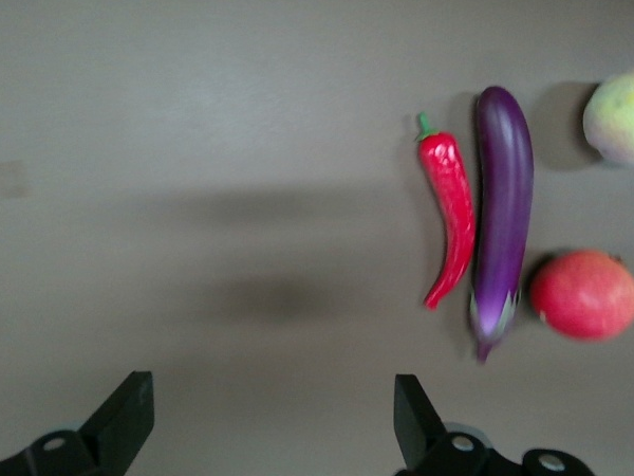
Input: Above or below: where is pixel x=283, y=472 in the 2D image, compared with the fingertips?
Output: In the 2D image, pixel x=283, y=472 is below the fingertips.
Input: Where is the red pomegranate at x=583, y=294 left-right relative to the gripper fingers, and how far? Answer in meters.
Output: Roughly 0.255 meters to the right for the red pomegranate at x=583, y=294.
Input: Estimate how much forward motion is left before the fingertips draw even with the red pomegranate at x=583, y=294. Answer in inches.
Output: Around 7.4 inches forward.
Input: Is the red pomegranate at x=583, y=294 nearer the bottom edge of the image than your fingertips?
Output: No.
